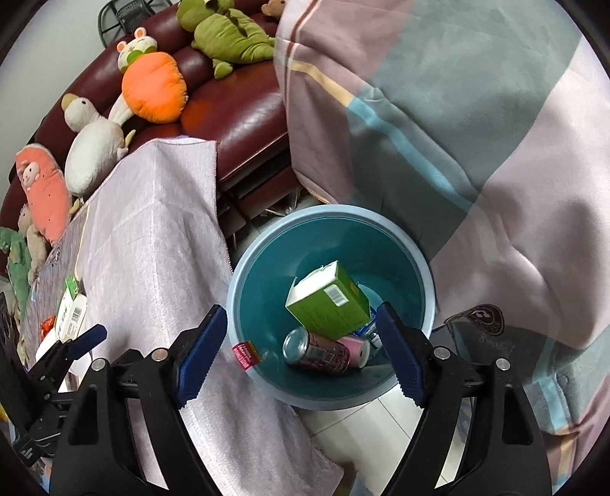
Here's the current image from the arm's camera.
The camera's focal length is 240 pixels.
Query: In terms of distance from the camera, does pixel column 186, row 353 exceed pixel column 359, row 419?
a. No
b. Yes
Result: a.
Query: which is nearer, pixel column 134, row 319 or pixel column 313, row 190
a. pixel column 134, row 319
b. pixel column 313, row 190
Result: a.
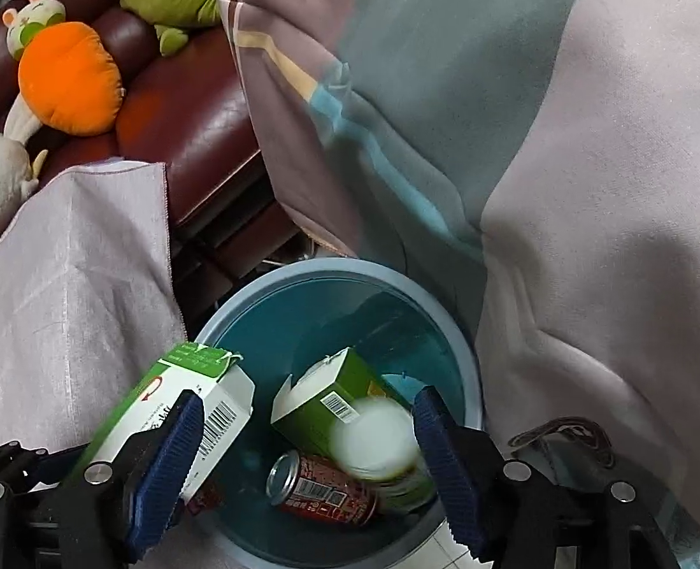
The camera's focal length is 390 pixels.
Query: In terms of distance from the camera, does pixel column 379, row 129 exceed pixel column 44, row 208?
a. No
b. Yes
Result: a.
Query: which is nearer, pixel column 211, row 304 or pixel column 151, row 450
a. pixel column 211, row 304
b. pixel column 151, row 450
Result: b.
